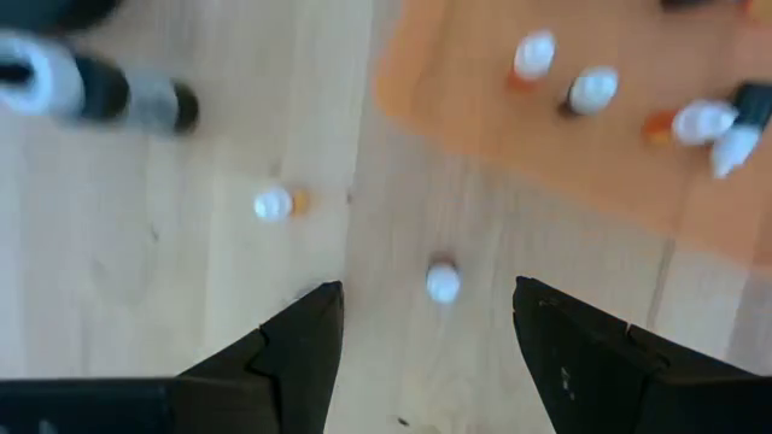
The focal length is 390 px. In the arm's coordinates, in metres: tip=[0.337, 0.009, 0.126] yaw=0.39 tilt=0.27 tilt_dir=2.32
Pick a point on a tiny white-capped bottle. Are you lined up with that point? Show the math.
Tiny white-capped bottle: pixel (443, 283)
Going straight down, the gripper lands at: (427, 230)
Error right in the image: about 0.009 m
Error up in the image: about -0.025 m
Image right, in the arm's axes = (cos(yaw), sin(yaw)) = (cos(0.39), sin(0.39)) = (0.925, 0.380)
Image up, in the arm's axes = (-sin(yaw), cos(yaw)) = (-0.380, 0.925)
Move = error right * image right + error up * image up = 0.009 * (0.925, 0.380) + (-0.025) * (-0.380, 0.925) = (0.018, -0.020) m
New position = tip + move = (0.337, 0.009) + (0.018, -0.020) = (0.355, -0.011) m
Length of the move = sqrt(0.018^2 + (-0.020)^2) = 0.027 m
Lined up (within 0.02 m)? 0.027 >= 0.02, so no
